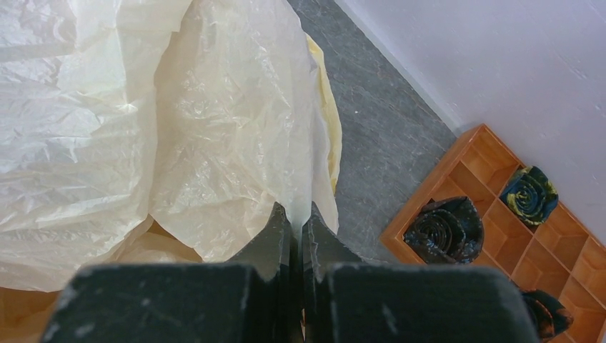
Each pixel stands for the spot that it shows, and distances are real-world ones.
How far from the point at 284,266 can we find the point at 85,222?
0.153 metres

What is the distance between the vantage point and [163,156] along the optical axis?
16.4 cm

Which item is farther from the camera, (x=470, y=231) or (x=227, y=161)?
(x=470, y=231)

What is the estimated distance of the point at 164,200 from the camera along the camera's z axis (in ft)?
0.539

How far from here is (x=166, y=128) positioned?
0.535 feet

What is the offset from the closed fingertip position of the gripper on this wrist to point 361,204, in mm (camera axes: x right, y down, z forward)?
(92, 31, 317)

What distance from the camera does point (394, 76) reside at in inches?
21.31

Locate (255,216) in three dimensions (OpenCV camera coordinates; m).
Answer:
(-0.023, 0.022, 0.154)

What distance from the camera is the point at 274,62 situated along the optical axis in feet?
0.482

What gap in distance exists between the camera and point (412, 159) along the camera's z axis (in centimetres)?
50.9

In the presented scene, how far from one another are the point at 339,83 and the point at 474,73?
211mm

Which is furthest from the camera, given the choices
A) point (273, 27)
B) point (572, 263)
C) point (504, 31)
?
point (572, 263)

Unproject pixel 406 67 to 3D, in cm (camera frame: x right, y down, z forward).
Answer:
(18.7, -18.8, 55.0)

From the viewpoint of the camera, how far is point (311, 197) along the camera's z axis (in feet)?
0.435

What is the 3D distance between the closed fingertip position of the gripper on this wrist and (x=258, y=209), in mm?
20

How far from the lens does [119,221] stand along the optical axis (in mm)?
174

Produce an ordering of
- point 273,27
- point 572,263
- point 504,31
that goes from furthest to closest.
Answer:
point 572,263
point 504,31
point 273,27

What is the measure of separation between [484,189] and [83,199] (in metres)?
0.510

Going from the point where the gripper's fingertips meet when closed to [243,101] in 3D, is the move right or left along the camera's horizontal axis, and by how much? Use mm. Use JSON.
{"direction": "left", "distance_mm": 27}

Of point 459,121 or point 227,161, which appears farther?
point 459,121

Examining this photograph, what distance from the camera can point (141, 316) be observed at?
0.031 metres

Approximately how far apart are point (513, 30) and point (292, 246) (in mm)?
475

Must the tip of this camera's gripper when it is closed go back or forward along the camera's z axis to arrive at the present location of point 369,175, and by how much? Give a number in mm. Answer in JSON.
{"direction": "forward", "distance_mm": 332}

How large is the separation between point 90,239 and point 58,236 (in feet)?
0.051

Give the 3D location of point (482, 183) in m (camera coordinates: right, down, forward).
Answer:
(0.280, 0.017, 0.476)

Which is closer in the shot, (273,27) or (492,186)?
(273,27)

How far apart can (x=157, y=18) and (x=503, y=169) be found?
1.826 ft
